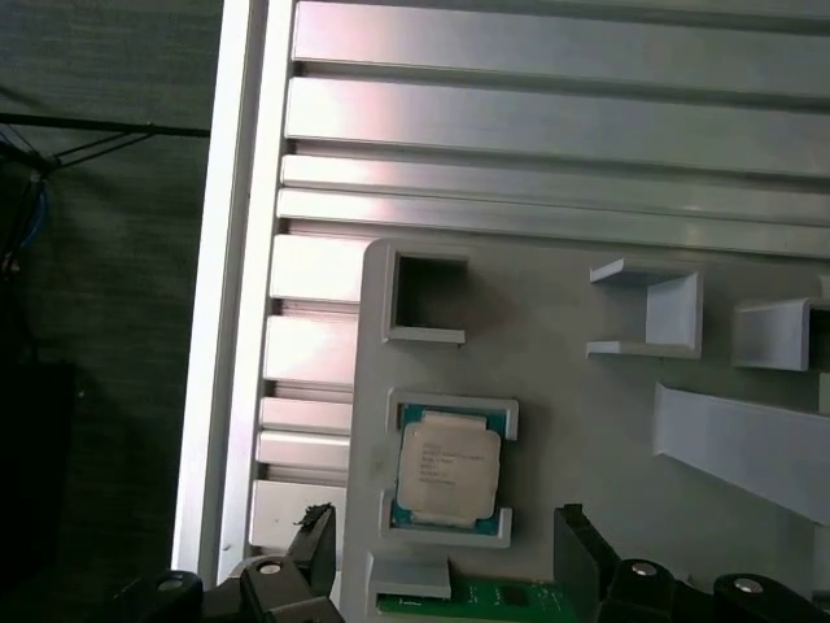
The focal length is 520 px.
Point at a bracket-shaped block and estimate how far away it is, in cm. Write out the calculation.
Position in the image: (780, 334)
Edge pixels: (781, 301), (781, 369)
Span in pixels = 369 - 301 = 68 px
True span: about 2.8 cm
Depth = focal length * true span / span in pixels = 520 * 2.8 / 68 = 21.4 cm
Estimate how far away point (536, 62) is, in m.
0.254
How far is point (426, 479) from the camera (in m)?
0.224
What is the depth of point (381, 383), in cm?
24.1
